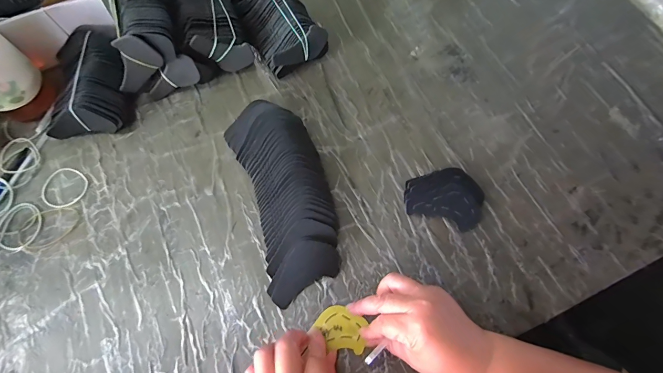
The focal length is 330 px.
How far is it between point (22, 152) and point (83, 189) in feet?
0.34

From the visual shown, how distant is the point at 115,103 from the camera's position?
0.43m

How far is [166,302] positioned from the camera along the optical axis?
0.37 meters

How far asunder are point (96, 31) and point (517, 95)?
0.61 meters

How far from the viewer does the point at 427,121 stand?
478 mm

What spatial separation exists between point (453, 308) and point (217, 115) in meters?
0.39

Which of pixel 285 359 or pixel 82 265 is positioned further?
pixel 82 265

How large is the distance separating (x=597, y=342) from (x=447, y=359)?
1.959 feet

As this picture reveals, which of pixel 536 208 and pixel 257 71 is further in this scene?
pixel 257 71

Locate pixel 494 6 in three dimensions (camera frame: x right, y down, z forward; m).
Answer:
(0.275, -0.305, 0.564)

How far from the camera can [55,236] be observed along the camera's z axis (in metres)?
0.40

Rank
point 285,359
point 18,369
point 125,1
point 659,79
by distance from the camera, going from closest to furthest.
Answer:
point 285,359 < point 18,369 < point 125,1 < point 659,79

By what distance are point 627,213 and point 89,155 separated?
0.70m

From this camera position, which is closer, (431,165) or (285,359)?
(285,359)

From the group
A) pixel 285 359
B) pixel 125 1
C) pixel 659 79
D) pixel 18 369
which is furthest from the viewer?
pixel 659 79

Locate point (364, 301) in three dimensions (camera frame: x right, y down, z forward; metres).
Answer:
(0.035, 0.122, 0.352)

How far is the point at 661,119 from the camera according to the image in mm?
486

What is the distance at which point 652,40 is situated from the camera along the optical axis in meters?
0.54

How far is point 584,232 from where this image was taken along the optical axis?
1.359 ft

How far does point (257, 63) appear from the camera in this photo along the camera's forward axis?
1.667ft

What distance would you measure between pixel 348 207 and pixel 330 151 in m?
0.09

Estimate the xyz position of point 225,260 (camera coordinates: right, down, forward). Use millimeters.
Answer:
(-125, 87, 392)

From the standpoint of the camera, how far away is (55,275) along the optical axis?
0.38 meters
